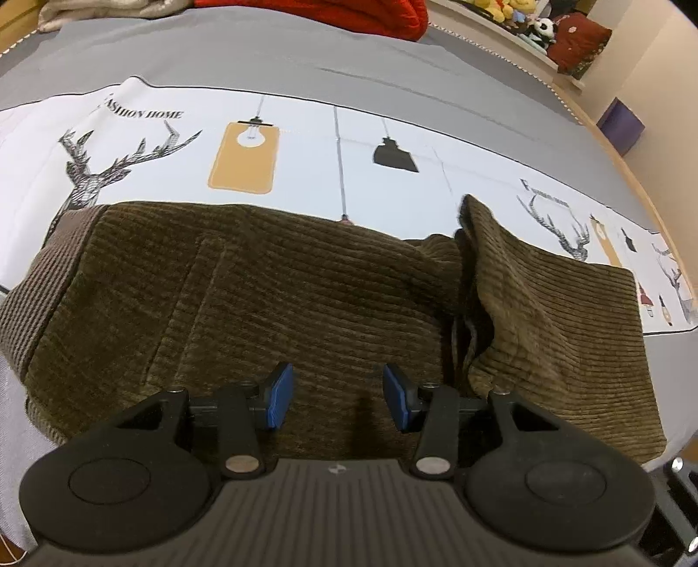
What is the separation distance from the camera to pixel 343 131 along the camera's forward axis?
36.7 cm

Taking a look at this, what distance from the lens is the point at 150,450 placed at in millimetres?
60

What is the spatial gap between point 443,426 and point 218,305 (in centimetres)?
15.3

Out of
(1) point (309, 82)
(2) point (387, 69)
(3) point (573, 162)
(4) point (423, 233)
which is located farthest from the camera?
(3) point (573, 162)

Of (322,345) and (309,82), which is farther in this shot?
(309,82)

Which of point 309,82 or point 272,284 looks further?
point 309,82

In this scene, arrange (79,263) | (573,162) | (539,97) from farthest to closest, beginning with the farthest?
1. (539,97)
2. (573,162)
3. (79,263)

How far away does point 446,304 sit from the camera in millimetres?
226

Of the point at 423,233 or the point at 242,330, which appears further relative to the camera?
the point at 423,233

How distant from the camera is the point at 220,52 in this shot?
1.352 ft

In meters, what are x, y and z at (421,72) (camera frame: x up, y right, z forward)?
(0.480, 0.170, 0.568)

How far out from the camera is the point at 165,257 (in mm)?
181

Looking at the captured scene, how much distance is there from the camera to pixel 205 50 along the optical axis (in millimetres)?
407

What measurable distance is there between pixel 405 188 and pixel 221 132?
213mm

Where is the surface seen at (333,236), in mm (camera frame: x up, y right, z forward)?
(40, -6, 222)

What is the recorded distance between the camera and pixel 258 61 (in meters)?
0.418

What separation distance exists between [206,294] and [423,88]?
56.9cm

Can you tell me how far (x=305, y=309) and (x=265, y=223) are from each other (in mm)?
64

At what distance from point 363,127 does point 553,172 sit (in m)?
0.436

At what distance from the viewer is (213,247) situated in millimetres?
195

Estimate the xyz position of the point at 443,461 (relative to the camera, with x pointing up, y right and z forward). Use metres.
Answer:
(-0.037, 0.023, 0.064)

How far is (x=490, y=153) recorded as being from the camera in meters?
0.463

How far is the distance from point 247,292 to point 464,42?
4.677 feet
